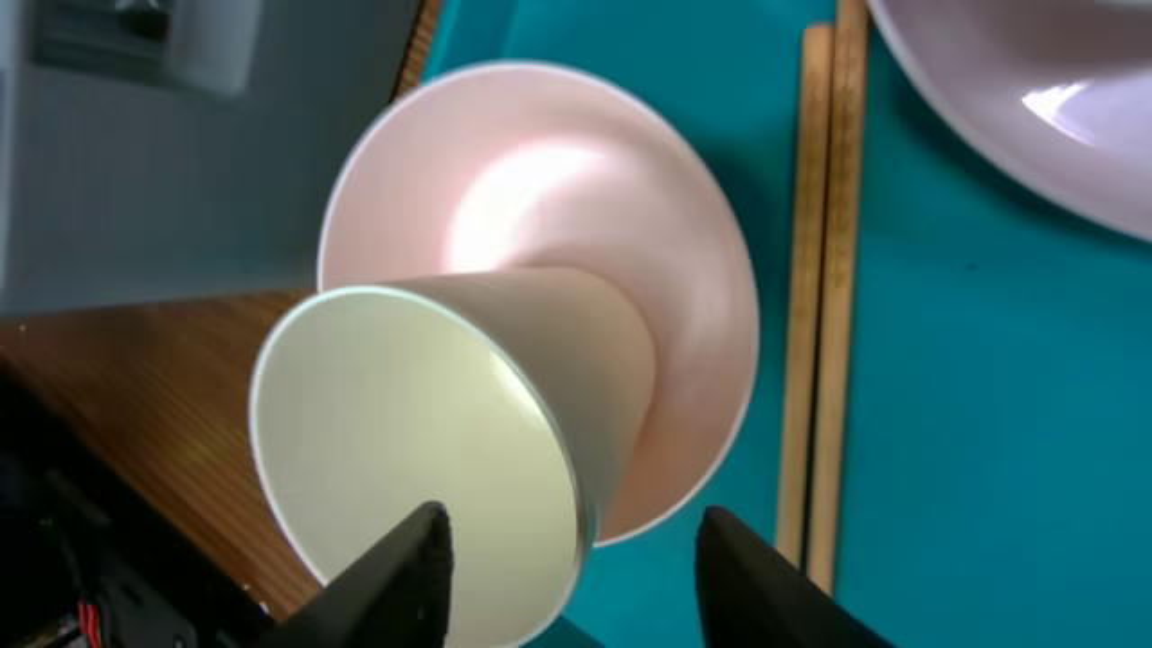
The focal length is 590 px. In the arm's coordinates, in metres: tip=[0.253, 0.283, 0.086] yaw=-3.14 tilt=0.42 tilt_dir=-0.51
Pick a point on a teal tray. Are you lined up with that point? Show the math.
Teal tray: pixel (998, 519)
Spot straight below the gripper: (590, 506)
Gap right in the picture ≈ 0.086 m
Gap up in the picture ≈ -0.029 m
Picture right, in the arm's axes = (cos(yaw), sin(yaw)) = (cos(-3.14), sin(-3.14)) = (-1.000, -0.002)
Picture up, in the arm's axes = (-sin(yaw), cos(yaw)) = (0.002, -1.000)
Move = gap right · picture right + gap up · picture up = 0.086 · (-1.000, -0.002) + (-0.029) · (0.002, -1.000) = (-0.086, 0.029) m
New position = tip + move = (0.253, 0.283) + (-0.086, 0.029) = (0.167, 0.312) m
Distance to move = √((-0.086)² + 0.029²) = 0.091 m
Lined up (within 0.02 m)? 0.091 ≥ 0.02, so no
